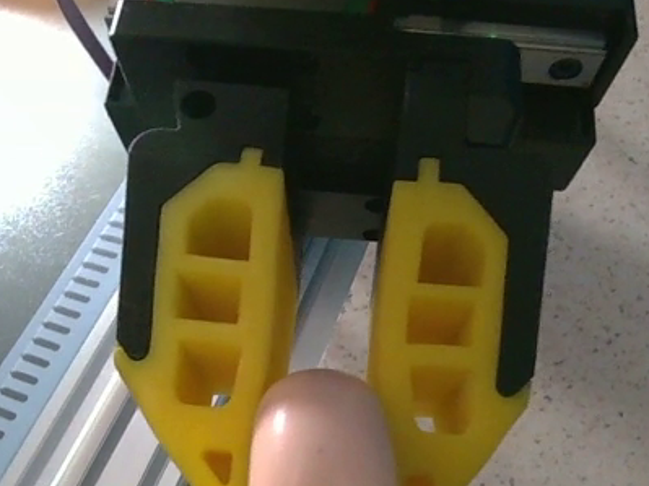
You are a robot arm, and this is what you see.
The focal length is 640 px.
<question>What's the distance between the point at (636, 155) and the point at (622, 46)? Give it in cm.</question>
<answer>About 31.8 cm.</answer>
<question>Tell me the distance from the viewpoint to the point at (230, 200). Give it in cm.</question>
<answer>That's 10.5 cm.</answer>
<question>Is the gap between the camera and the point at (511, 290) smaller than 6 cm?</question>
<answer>No.</answer>
